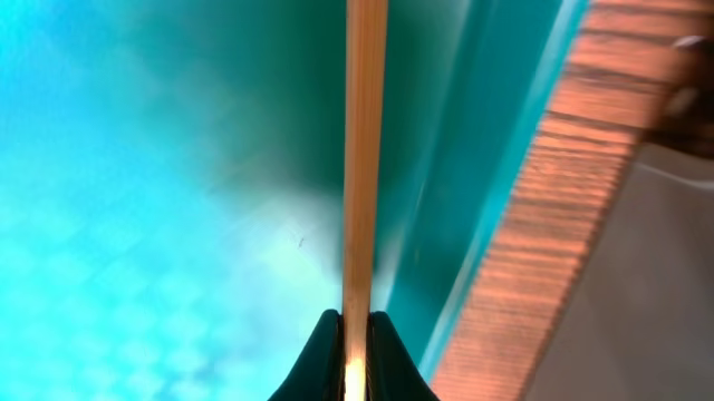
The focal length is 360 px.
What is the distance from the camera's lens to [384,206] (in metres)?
0.098

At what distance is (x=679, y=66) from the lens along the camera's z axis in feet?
0.265

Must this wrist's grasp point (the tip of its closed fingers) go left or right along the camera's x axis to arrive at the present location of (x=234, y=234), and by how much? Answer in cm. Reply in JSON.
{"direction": "left", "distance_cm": 3.5}

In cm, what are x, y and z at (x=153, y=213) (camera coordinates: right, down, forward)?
(-5.7, 0.4, 10.3)

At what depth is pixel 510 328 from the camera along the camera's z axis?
119 millimetres

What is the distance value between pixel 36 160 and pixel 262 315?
7.7cm

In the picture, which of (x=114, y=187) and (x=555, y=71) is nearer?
(x=555, y=71)

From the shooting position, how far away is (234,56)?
0.271 feet

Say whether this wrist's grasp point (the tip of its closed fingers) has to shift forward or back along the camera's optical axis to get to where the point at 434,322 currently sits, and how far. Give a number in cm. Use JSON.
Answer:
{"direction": "forward", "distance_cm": 2.0}

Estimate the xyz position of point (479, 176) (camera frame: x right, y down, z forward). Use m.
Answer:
(0.032, -0.006, 0.091)

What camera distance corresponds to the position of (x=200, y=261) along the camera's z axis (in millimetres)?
110

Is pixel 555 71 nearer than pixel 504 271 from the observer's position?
Yes

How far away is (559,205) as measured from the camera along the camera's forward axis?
0.322 ft

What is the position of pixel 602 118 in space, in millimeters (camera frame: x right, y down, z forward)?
(61, -20, 87)

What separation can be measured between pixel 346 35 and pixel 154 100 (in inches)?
1.94

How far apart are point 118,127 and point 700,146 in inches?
5.71

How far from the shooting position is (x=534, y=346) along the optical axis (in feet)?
0.403

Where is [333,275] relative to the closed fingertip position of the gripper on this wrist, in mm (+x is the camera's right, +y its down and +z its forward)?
(-6, -11, 16)

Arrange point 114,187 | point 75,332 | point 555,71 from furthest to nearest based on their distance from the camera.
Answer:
point 75,332 > point 114,187 > point 555,71

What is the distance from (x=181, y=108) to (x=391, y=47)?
0.053 meters

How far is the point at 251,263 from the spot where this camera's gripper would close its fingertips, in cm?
3.8

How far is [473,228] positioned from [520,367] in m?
0.065

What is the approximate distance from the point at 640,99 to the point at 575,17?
0.028 meters

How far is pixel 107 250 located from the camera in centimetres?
11.0

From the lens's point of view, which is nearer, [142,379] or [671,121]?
[671,121]

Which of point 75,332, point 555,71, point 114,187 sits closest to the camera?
point 555,71

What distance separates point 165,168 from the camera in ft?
0.316
